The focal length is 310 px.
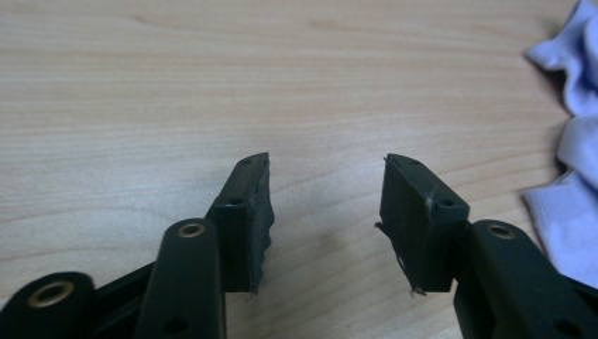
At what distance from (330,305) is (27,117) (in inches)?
5.35

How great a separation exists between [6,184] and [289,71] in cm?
12.2

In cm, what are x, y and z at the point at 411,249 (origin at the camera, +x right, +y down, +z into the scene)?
(3.0, 2.1, 8.2)

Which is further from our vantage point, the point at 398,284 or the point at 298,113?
the point at 298,113

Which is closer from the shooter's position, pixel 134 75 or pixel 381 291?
pixel 381 291

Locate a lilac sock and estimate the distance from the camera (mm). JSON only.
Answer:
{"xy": [576, 175], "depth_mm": 151}

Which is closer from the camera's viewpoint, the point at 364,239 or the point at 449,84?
the point at 364,239

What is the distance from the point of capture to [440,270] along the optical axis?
0.248ft

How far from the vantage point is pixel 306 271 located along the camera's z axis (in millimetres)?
112

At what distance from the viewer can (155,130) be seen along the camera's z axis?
0.414ft

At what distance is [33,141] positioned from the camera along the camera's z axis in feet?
0.376

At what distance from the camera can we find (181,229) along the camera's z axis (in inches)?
2.75

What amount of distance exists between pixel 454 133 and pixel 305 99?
0.080m

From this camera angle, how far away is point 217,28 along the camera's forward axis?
0.159 metres

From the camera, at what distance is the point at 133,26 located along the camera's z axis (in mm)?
149

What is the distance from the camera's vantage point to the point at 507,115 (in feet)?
0.566

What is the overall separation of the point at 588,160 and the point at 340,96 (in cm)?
12.6

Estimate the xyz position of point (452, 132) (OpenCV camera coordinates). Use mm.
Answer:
(79, -20, 158)
